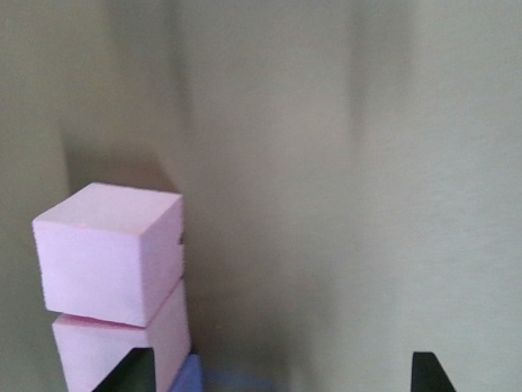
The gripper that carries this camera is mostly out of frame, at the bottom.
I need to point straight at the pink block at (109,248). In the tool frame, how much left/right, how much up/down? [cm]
left: 9.7; up: 3.5
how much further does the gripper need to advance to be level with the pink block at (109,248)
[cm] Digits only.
7.0
